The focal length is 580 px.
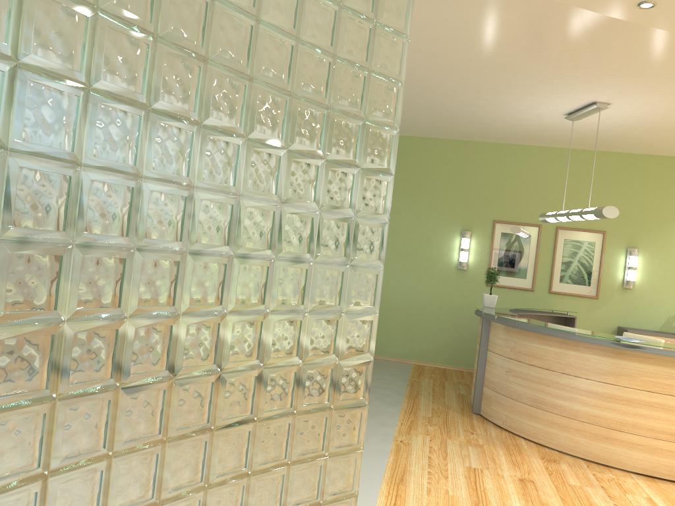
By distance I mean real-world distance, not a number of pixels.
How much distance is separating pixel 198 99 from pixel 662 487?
4.94 meters

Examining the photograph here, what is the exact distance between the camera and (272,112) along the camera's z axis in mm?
2060

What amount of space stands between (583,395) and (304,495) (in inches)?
149

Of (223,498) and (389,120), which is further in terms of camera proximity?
(389,120)

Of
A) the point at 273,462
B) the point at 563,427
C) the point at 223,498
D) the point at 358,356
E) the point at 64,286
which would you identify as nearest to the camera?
the point at 64,286

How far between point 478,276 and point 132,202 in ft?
25.4

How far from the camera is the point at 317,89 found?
2211 millimetres

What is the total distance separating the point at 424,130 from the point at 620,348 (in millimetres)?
4530

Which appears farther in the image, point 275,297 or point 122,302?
point 275,297

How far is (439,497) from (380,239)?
7.98 ft

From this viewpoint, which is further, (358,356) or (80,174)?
(358,356)

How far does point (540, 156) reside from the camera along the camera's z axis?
872 centimetres

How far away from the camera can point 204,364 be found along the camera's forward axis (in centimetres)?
193

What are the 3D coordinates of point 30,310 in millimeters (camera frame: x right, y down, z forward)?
(-740, 139, 1410)

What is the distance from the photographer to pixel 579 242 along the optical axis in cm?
862

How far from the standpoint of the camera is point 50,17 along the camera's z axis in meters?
1.37

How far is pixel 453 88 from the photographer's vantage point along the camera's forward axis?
6.29m

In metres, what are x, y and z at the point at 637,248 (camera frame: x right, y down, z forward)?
(4.35, -0.07, 8.48)

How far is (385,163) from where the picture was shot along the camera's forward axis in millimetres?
2495

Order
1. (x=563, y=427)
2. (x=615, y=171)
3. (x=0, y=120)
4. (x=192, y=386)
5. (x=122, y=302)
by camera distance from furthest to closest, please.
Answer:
1. (x=615, y=171)
2. (x=563, y=427)
3. (x=192, y=386)
4. (x=122, y=302)
5. (x=0, y=120)

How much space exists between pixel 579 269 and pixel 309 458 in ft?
23.9

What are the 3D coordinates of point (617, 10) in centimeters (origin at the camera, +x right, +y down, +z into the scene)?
(177, -153, 369)

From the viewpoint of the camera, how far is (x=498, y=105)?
6748mm
